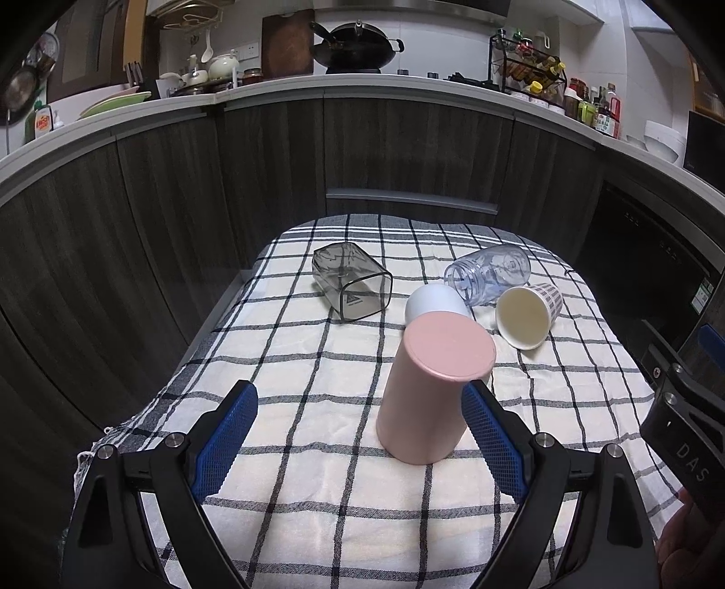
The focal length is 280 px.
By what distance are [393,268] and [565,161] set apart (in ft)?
2.720

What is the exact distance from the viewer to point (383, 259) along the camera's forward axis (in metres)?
0.428

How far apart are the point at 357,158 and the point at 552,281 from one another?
66.7 centimetres

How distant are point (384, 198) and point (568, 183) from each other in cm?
68.2

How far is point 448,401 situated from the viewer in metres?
0.142

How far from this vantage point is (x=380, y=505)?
0.166 meters

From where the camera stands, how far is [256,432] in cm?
20.9

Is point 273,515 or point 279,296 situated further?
point 279,296

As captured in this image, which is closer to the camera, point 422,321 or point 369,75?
point 422,321

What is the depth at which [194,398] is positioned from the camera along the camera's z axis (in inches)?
8.59

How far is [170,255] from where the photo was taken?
2.123ft

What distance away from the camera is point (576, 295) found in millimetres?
371

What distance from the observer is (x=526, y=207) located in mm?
801

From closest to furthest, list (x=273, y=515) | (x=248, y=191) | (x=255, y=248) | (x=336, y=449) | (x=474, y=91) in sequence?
(x=273, y=515) → (x=336, y=449) → (x=474, y=91) → (x=248, y=191) → (x=255, y=248)

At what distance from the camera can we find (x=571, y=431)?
19.8cm

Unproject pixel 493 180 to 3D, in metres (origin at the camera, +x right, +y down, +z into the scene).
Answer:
(0.443, -0.419, 0.767)

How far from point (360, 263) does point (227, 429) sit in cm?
25.5

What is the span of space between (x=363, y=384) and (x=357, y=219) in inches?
15.30

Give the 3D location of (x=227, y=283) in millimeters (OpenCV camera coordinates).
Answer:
(-518, -94, 1012)

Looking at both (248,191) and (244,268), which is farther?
(244,268)

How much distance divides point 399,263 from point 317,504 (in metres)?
0.344

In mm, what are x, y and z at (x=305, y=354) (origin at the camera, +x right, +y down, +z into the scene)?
(-54, 48, 279)

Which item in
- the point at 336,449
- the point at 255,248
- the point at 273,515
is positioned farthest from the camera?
the point at 255,248
